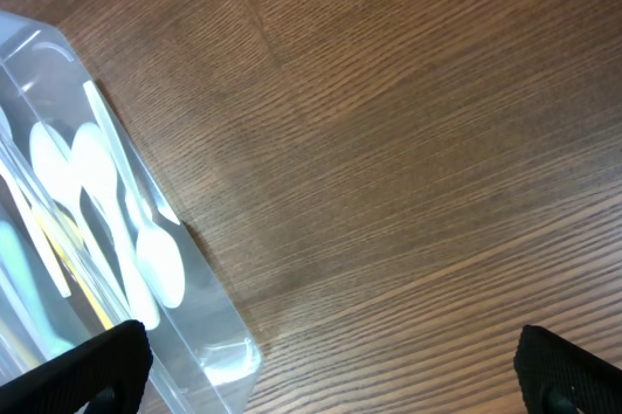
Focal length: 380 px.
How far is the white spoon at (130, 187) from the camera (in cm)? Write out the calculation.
Actual size ~ 17.4 cm
Endpoints: (87, 82), (178, 305)
Apparent size = sqrt((178 - 87)**2 + (305 - 82)**2) = 241 px
Depth = focal length * actual size / apparent size = 380 * 17.4 / 241 = 27.4 cm
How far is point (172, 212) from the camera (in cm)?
27.6
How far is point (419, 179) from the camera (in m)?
0.240
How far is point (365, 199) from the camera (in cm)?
24.9
